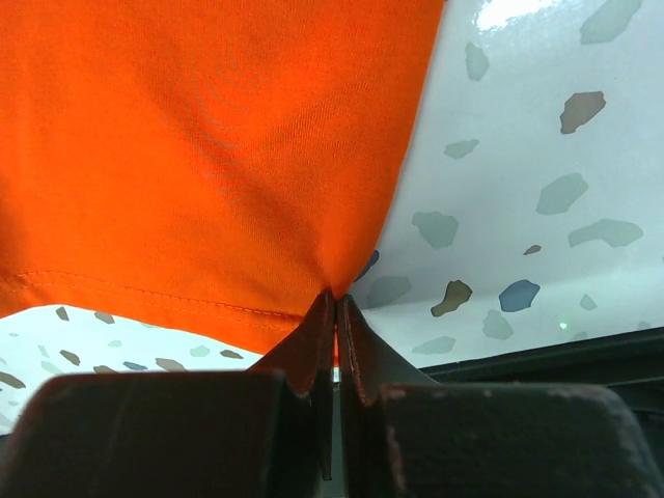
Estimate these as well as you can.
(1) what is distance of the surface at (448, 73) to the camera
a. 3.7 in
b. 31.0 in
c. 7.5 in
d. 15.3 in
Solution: a. 3.7 in
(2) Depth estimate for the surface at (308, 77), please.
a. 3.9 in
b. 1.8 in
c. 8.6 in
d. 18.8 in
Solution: a. 3.9 in
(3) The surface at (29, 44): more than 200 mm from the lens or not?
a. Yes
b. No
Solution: b. No
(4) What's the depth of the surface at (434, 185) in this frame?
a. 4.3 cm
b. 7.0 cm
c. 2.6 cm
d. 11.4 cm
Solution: d. 11.4 cm
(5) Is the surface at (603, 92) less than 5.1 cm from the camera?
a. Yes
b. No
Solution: b. No
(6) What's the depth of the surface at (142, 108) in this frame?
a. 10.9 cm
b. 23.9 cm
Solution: a. 10.9 cm
